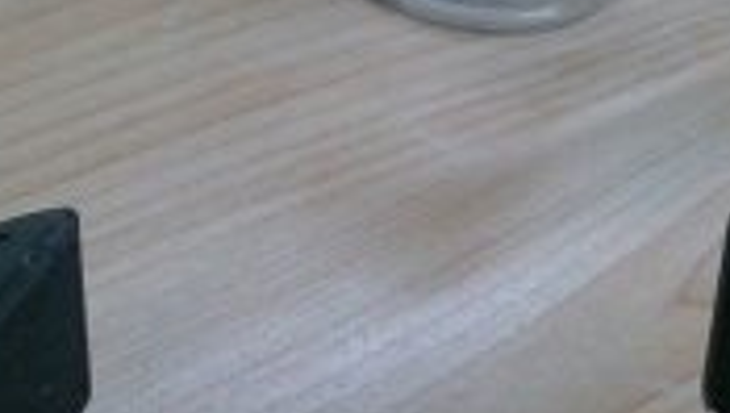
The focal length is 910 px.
**Question:** In terms of depth, which comes first from the camera: the point at (x=602, y=56) or the point at (x=98, y=302)?
**Answer:** I'd say the point at (x=98, y=302).

**Question:** What's the distance from my viewpoint to the point at (x=277, y=285)?
**Answer:** That's 0.151 m.

**Question:** Camera-to-point at (x=627, y=193) range?
**Answer:** I'd estimate 0.177 m.

**Question:** If I'm looking through this camera, how far away is the point at (x=569, y=327)?
**Answer:** Close to 0.155 m.

**Question:** What's the depth of the point at (x=52, y=185) in this frame?
**Answer:** That's 0.158 m.

**Question:** Along the viewing direction, how far away is the point at (x=665, y=369)?
**Answer:** It's roughly 0.152 m from the lens.

